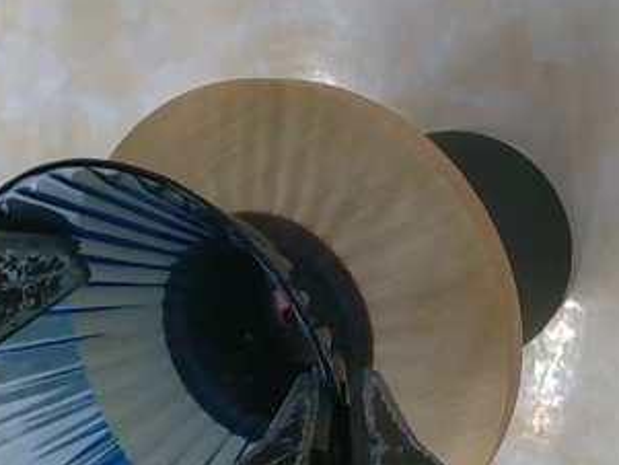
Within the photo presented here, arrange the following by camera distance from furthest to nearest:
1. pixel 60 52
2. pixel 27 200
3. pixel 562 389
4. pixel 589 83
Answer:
1. pixel 60 52
2. pixel 562 389
3. pixel 589 83
4. pixel 27 200

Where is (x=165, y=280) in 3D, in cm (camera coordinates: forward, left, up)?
(19.7, 3.4, -1.2)

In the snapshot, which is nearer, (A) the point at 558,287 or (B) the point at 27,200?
(B) the point at 27,200

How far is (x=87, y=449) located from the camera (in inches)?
7.99

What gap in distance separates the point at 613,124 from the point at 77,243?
194 millimetres

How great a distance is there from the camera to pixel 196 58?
36.1 cm

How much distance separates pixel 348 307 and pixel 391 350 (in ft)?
0.04

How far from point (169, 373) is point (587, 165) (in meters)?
0.17

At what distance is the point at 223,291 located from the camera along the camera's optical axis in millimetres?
199

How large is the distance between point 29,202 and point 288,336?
0.224ft

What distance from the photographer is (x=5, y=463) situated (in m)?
0.20

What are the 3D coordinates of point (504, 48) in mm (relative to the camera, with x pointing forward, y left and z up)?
(294, -72, 67)

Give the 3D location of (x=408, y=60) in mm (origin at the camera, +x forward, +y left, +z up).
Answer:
(313, -39, 66)

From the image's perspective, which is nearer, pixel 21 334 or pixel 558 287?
pixel 21 334

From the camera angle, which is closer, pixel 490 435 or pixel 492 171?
pixel 490 435

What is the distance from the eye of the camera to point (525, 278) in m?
0.28

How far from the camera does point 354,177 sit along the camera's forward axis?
0.17 meters

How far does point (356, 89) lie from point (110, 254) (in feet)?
0.55

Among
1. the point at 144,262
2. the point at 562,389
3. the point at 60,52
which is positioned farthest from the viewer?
the point at 60,52

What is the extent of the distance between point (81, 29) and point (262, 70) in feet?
0.33

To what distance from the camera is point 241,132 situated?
18.4 centimetres

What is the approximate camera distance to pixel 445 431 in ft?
0.56

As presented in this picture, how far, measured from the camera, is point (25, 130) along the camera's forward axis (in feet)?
1.38
